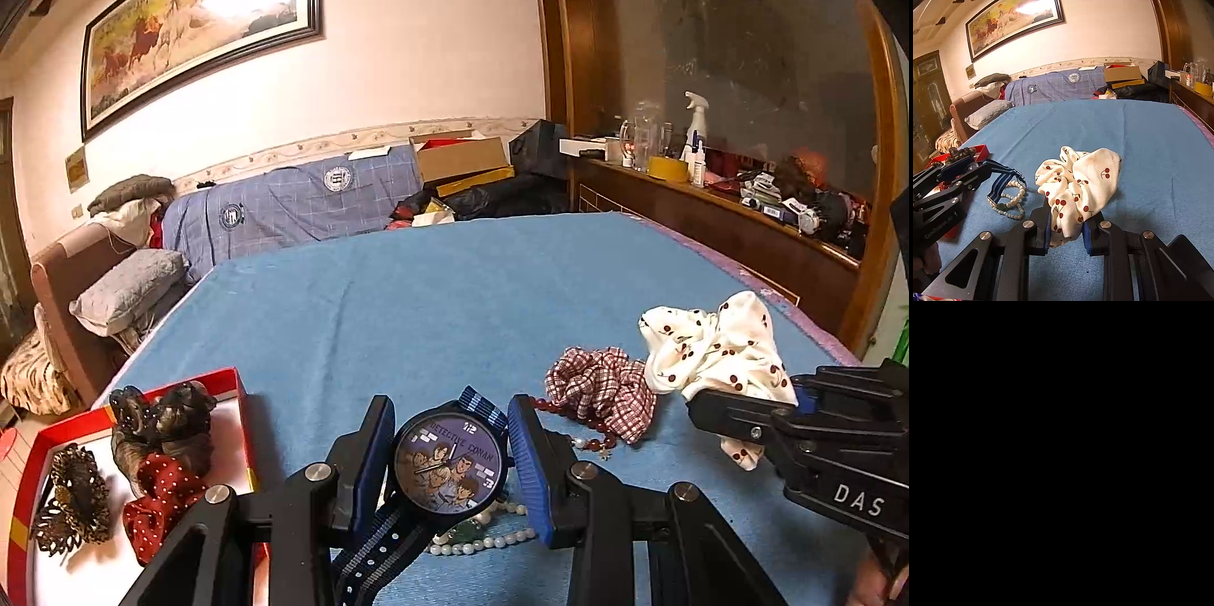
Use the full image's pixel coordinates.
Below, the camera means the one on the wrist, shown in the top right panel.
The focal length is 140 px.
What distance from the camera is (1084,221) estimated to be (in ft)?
0.273

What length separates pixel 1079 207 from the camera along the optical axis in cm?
8.6

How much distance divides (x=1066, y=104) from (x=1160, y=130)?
0.403 m

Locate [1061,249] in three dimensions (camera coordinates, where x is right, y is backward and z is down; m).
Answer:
(-0.003, -0.146, 0.123)

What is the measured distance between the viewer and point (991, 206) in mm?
216

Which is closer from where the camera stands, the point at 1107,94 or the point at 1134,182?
the point at 1134,182

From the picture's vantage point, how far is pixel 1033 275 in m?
0.118

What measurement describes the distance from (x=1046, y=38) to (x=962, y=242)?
7.097 feet

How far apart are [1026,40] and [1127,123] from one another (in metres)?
2.078

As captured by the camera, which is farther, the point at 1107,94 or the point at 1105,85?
the point at 1105,85

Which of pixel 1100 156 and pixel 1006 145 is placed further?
pixel 1006 145

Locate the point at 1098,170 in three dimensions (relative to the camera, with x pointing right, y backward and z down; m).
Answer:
(0.025, -0.097, 0.014)

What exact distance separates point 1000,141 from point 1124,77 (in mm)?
1172

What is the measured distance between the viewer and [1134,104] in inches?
19.77

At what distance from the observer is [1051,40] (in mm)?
1498

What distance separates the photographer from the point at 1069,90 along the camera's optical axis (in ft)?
5.058

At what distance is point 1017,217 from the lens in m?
0.191
